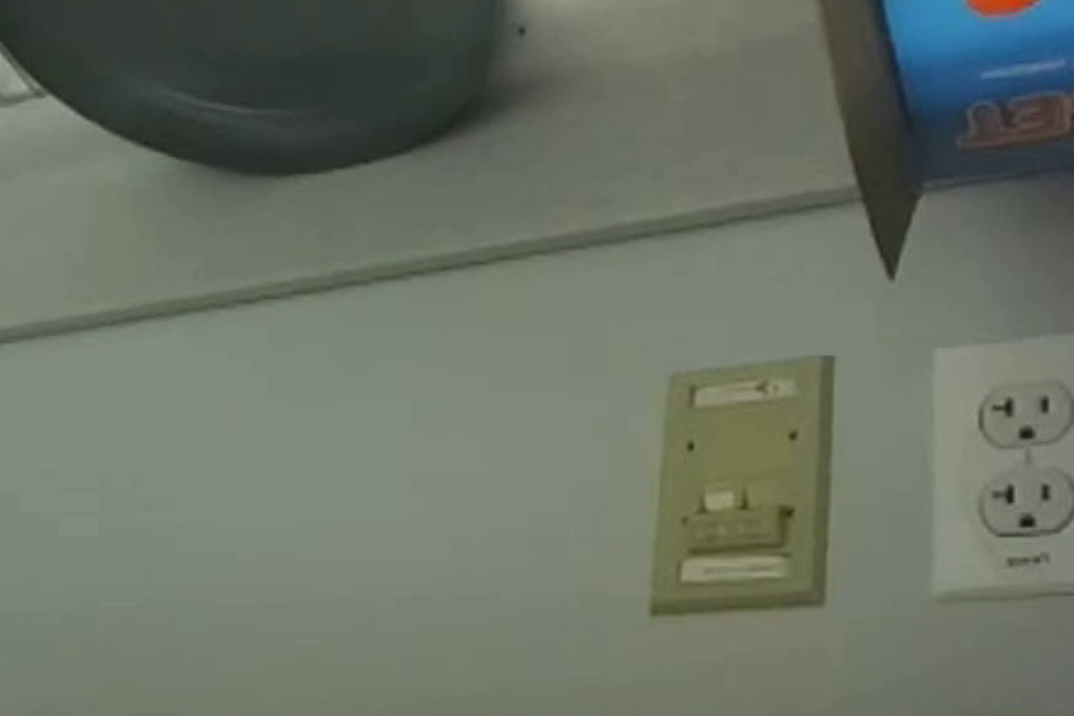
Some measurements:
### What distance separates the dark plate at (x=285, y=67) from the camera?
Its depth is about 882 millimeters.

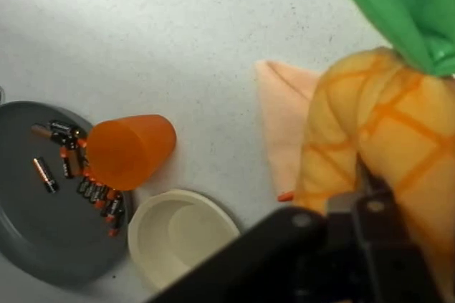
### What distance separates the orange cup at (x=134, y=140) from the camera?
Its depth is about 556 millimeters.

